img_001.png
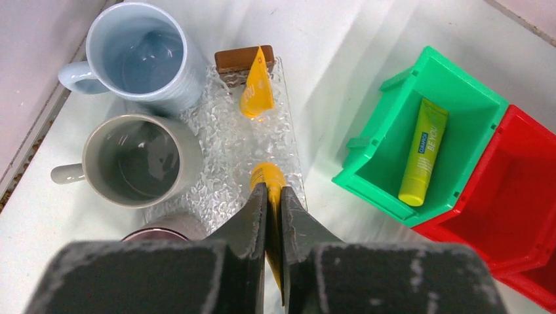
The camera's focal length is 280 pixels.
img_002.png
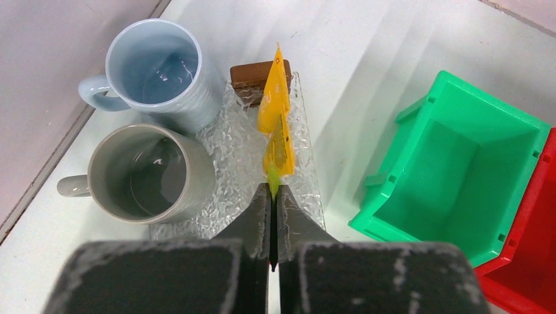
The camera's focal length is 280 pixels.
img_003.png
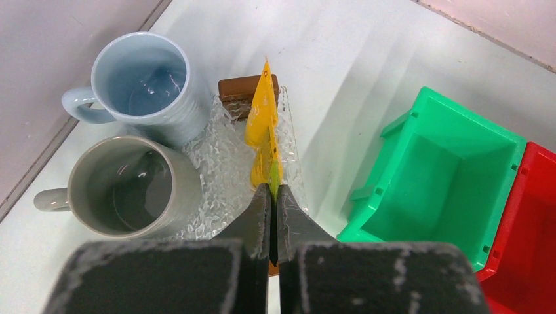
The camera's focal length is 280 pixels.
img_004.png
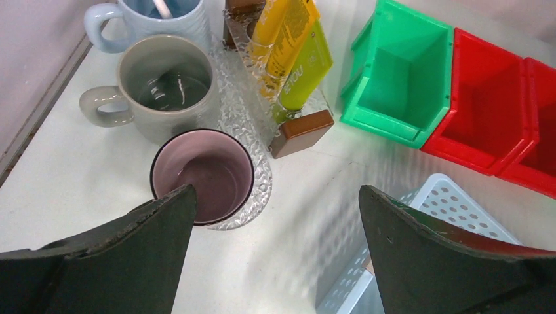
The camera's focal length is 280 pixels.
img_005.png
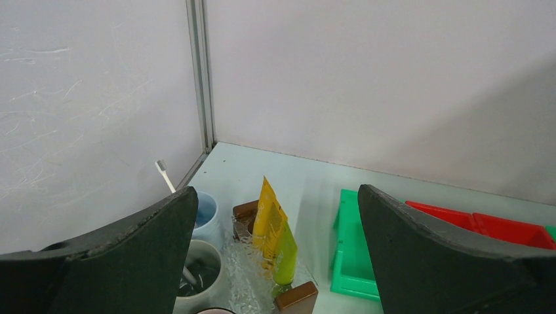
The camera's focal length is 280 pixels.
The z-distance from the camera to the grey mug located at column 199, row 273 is 0.434 metres.
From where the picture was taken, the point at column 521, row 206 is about 0.658 metres away.
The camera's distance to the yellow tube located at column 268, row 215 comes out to 0.417 metres.
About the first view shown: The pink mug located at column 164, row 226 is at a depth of 0.268 metres.
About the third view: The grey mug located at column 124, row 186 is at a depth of 0.314 metres.
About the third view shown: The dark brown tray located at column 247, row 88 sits 0.277 metres from the camera.
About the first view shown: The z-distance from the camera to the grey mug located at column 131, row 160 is 0.334 metres.
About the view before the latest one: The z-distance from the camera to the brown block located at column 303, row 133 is 0.297 metres.
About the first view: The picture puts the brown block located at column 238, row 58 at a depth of 0.283 metres.
